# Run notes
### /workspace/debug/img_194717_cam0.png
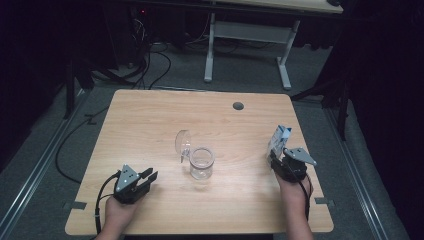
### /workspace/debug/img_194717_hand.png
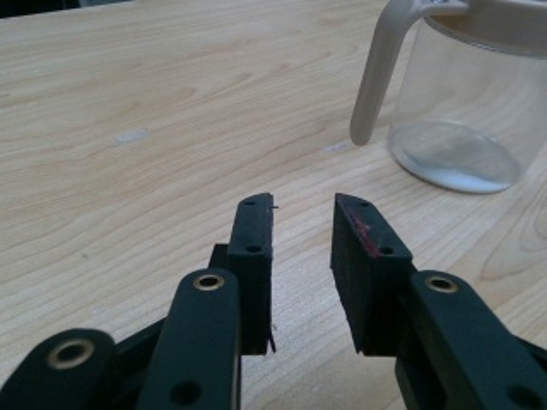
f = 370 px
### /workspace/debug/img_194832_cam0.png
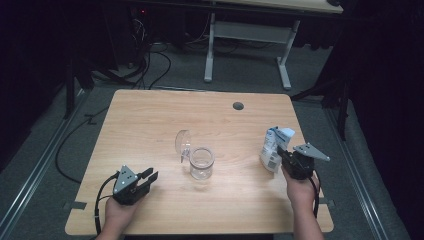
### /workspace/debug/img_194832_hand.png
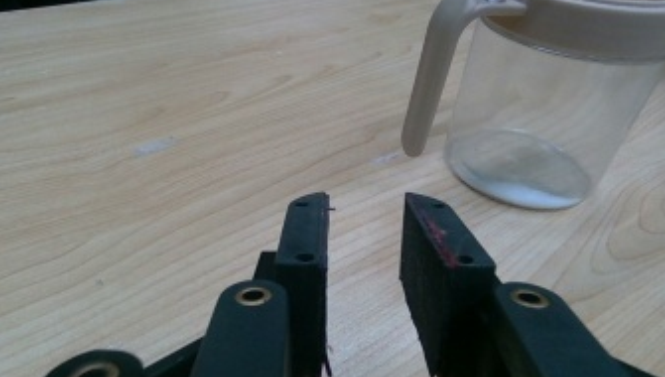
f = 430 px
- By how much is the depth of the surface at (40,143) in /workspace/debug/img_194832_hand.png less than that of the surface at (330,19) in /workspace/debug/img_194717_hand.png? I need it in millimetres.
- 171 mm
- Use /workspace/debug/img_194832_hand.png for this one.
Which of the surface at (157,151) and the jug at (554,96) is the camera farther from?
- the surface at (157,151)
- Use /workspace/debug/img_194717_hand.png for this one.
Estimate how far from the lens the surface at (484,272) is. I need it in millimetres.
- 163 mm
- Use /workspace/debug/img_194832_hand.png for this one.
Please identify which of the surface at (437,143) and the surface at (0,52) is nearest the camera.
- the surface at (437,143)
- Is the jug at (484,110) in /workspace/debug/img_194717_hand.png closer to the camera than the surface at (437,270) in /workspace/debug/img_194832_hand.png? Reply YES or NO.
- NO
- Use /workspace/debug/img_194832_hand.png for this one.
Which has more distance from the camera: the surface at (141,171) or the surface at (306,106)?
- the surface at (306,106)
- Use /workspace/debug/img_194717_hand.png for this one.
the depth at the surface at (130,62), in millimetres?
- 305 mm
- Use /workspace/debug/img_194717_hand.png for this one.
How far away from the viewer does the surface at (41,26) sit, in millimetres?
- 357 mm
